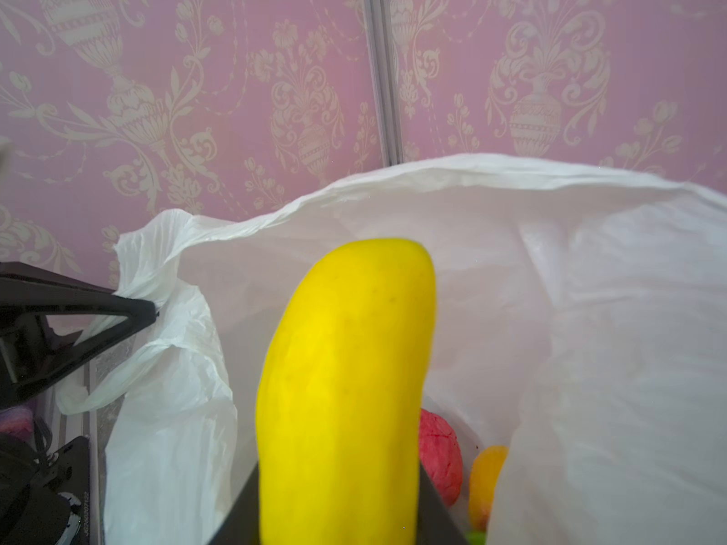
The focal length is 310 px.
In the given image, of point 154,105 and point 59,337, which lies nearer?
point 59,337

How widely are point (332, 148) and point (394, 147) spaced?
0.171 m

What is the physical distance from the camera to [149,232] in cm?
19.5

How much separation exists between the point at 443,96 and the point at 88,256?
0.696m

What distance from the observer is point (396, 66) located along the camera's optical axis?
0.663 metres

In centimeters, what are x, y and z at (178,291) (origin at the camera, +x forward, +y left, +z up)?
(19.4, 12.4, -1.2)

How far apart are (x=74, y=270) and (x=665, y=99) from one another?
2.815 feet

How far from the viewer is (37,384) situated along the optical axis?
6.30 inches

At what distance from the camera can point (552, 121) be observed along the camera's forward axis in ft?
1.634

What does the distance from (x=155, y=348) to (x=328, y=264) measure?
16.6cm

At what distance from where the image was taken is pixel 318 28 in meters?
0.560

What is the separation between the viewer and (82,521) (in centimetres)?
29.0

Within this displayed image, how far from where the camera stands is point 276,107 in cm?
56.7

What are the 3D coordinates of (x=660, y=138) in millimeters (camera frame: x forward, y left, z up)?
(419, -374, 160)

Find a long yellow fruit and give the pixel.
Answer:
(347, 377)

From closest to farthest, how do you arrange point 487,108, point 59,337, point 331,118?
point 59,337 → point 487,108 → point 331,118

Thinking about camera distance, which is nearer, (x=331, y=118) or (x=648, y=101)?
(x=648, y=101)

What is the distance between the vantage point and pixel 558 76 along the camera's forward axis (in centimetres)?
46.4
